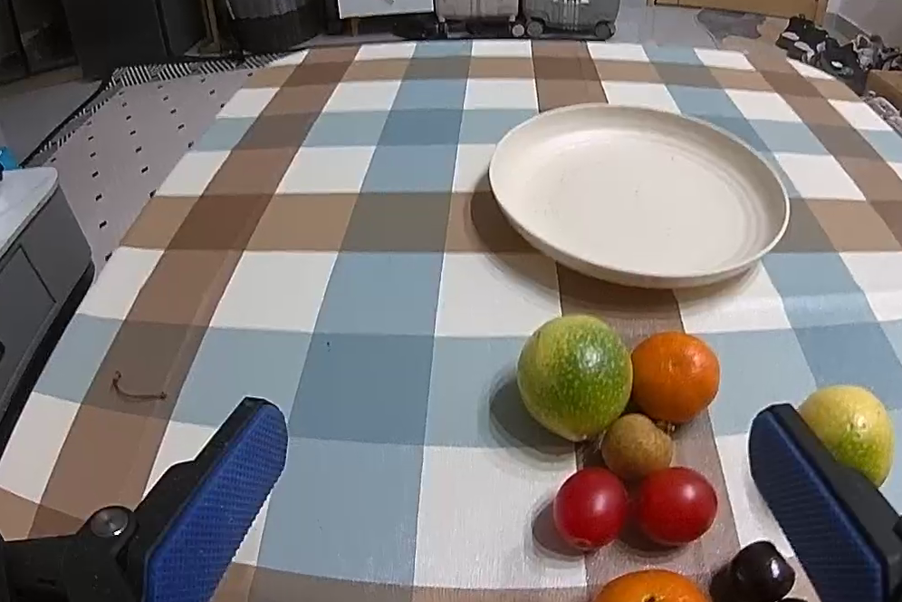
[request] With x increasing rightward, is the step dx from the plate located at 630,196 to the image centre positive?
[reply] no
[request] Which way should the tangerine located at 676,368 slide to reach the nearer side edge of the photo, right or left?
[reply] right
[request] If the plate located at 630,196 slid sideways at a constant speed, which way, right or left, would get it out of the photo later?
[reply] left
